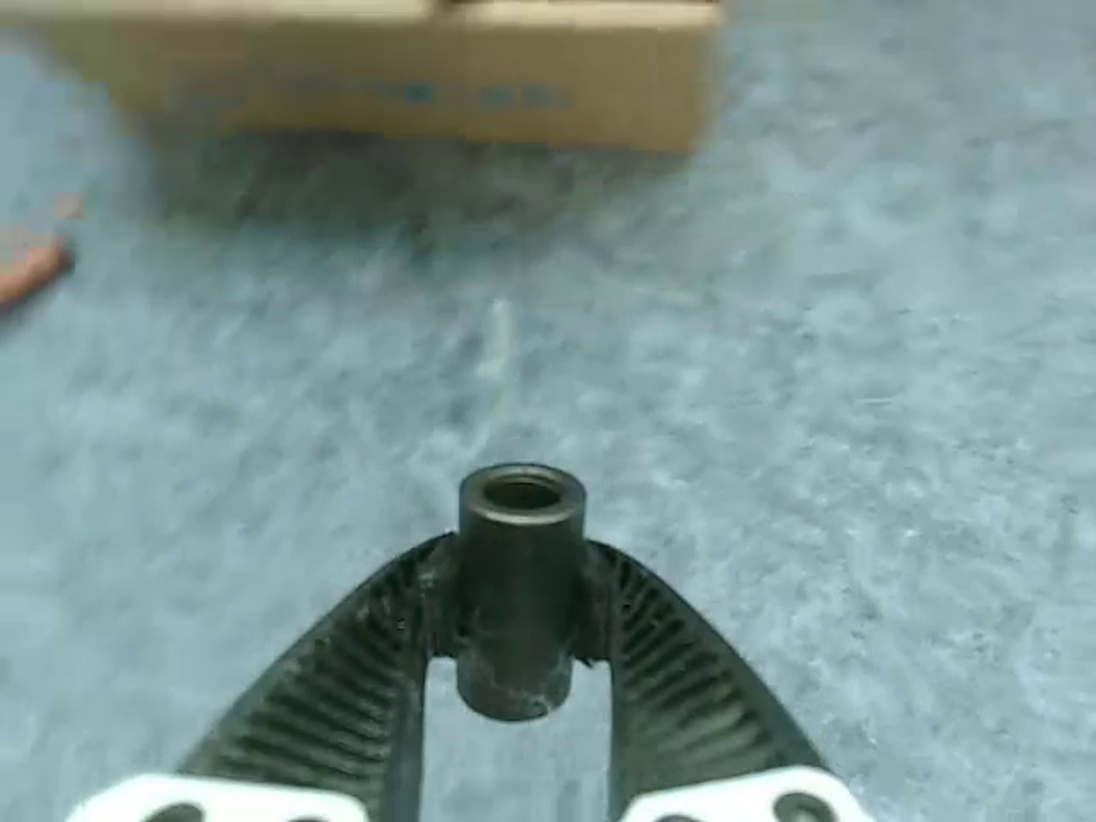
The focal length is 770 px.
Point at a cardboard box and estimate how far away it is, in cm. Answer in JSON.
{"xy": [557, 72], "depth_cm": 15.6}
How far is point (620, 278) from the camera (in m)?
0.186
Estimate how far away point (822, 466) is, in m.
0.176
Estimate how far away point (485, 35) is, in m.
0.145
